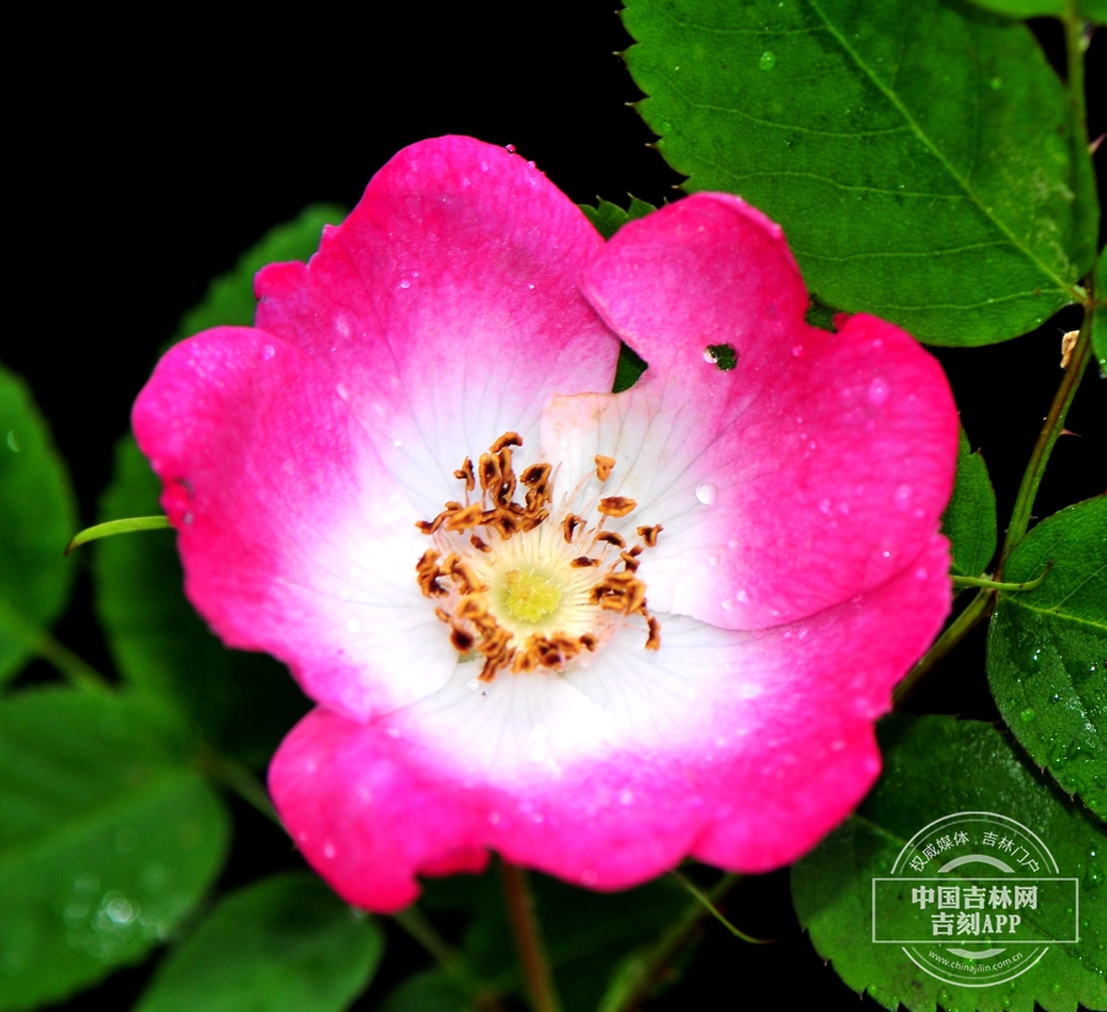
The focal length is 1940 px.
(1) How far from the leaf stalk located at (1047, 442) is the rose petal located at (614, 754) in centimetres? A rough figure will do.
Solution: 3
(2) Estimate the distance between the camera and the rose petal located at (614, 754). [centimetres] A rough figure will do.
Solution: 12
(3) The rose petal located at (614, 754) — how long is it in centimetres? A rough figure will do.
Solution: 4
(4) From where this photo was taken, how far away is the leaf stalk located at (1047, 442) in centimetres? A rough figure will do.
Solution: 12
